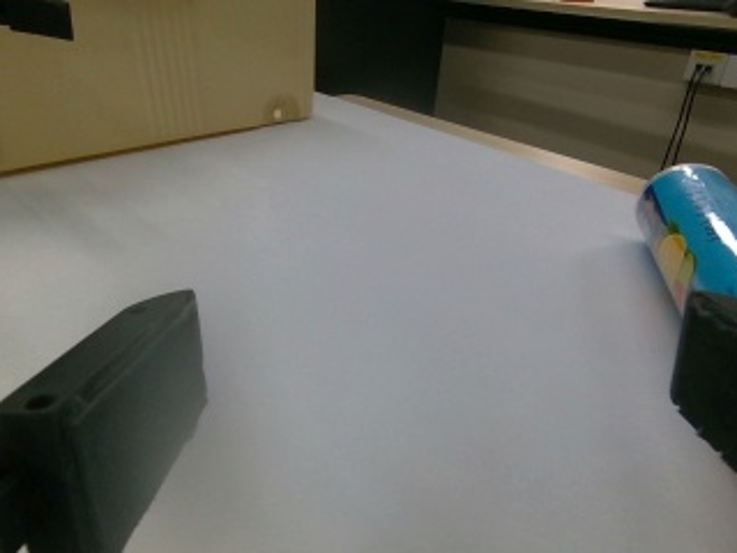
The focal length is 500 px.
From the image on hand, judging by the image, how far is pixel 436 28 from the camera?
1.47 meters

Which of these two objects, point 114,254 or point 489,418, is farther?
point 114,254

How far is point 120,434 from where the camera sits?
0.07 metres

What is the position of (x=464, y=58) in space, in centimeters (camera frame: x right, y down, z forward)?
(33.0, -74.9, 170.1)

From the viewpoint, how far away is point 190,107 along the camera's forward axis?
480 mm

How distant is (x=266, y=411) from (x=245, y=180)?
25.6cm

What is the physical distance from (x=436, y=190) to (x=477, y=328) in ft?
0.59

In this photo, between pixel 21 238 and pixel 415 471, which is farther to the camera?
pixel 21 238

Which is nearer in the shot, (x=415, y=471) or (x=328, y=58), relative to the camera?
(x=415, y=471)

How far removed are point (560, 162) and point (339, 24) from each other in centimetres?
87.2

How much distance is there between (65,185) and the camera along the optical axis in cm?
40.5

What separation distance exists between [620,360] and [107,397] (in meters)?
0.23

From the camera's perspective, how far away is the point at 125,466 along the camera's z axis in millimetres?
69

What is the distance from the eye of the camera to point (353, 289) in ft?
0.94

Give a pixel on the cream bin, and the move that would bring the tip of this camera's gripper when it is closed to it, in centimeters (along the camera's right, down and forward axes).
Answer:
(134, 74), offset (-21.2, -17.8, 32.1)

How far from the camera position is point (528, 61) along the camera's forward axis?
5.081ft

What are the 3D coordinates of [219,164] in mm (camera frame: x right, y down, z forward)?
(-131, -99, 450)

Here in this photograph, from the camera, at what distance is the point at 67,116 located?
417mm
